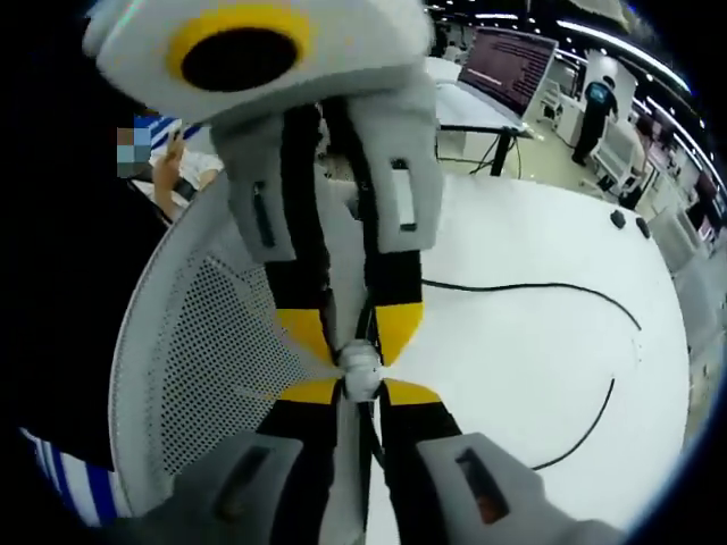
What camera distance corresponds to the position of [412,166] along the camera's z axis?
0.067m

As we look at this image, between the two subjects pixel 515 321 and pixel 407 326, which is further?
pixel 515 321

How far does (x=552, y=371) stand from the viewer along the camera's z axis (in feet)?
0.843

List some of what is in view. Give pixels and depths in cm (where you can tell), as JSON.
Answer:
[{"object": "gland", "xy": [361, 368], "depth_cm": 10.1}, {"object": "cable", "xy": [523, 286]}]

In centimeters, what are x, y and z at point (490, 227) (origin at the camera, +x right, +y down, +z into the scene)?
(23.9, -9.1, 40.4)

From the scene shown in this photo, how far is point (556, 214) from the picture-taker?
0.436 metres

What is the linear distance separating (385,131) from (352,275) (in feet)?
0.939

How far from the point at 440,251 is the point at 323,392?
1.078ft

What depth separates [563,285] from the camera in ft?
1.089

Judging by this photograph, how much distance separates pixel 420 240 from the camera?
79 mm

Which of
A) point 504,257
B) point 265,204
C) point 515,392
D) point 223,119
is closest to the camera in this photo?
point 223,119

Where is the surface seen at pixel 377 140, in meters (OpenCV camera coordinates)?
(0.004, -0.041, 0.064)

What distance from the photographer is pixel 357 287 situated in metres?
0.348

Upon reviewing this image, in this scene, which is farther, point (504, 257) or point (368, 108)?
point (504, 257)

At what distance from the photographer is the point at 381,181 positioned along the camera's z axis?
0.070 metres

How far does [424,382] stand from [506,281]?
21.2 cm

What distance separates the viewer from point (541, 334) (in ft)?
0.953
